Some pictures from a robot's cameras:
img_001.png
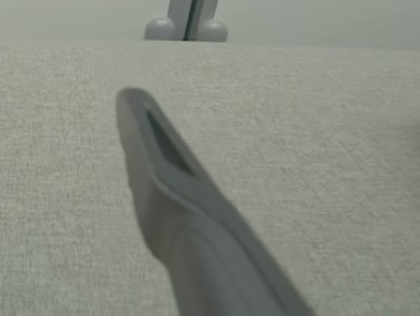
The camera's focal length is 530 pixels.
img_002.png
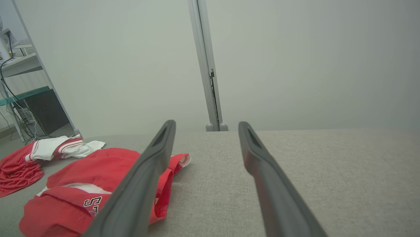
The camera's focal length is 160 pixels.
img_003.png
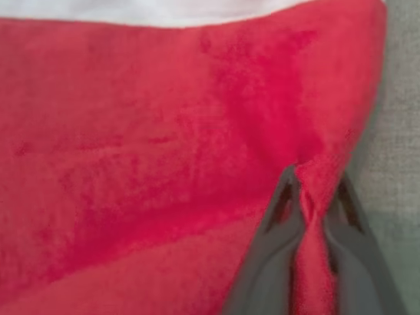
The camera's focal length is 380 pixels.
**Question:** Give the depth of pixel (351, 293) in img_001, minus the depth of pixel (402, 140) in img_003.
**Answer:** 15.0 centimetres

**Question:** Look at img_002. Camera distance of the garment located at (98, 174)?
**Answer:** about 25.5 centimetres

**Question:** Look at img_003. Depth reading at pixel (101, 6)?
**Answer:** about 16.8 centimetres

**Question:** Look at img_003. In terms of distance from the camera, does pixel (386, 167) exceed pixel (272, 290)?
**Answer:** yes

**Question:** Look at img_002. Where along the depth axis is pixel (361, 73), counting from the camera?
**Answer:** about 54.7 centimetres

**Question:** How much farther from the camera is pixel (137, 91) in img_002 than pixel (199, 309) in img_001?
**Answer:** 75.3 centimetres

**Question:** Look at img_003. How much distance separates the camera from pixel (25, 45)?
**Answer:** about 17.5 centimetres

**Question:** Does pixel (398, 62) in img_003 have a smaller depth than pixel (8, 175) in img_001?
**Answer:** yes

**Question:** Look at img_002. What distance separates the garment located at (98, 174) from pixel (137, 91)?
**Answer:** about 64.6 centimetres

